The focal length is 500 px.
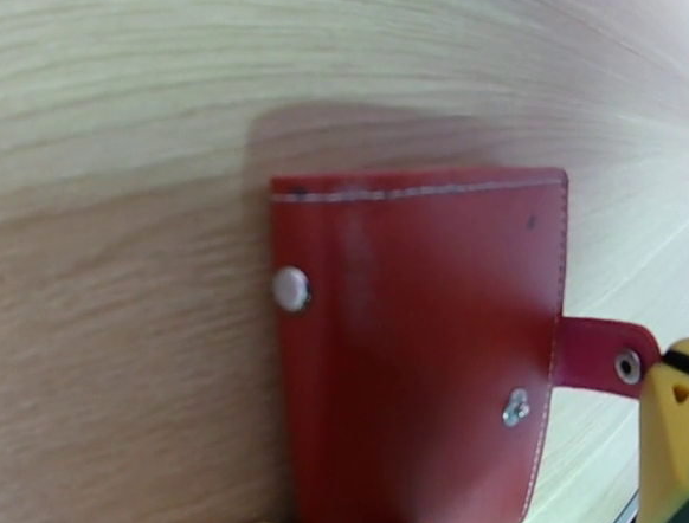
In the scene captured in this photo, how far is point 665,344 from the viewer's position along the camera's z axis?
0.838ft

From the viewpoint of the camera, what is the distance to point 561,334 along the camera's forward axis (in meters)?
0.117

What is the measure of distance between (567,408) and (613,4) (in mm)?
159

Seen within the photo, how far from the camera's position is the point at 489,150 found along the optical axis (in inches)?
4.35

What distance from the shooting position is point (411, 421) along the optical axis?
84 millimetres

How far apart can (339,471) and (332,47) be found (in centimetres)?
7.1

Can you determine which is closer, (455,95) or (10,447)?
(10,447)

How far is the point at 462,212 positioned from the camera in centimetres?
8.3

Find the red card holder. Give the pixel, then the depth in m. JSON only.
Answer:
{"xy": [422, 344], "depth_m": 0.082}

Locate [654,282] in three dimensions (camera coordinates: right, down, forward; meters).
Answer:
(0.155, 0.007, 0.213)

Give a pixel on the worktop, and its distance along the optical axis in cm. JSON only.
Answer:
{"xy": [43, 225], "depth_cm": 5.6}

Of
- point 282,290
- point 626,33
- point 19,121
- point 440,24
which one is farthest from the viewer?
point 626,33

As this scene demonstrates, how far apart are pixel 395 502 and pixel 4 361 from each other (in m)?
0.072

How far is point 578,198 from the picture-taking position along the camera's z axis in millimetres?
142

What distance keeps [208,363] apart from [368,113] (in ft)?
0.168

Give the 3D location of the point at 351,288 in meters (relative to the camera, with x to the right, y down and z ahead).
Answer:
(0.001, 0.004, 0.071)

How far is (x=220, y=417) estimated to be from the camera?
77 mm

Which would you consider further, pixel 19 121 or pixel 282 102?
pixel 282 102

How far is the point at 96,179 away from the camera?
6.0cm
